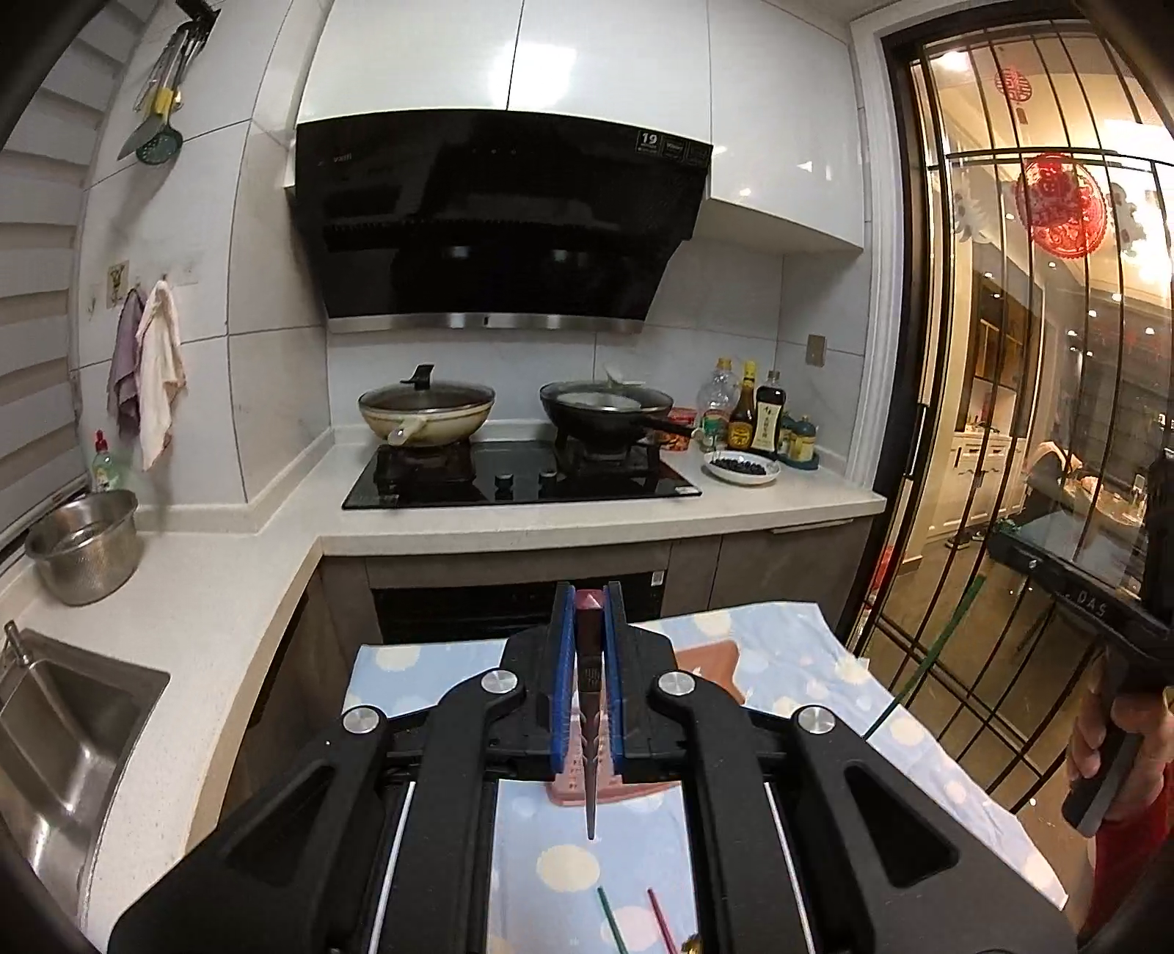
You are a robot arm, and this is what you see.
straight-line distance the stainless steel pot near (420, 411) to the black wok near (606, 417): 39.5 cm
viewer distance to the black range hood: 80.1 cm
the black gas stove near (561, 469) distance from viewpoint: 107.1 cm
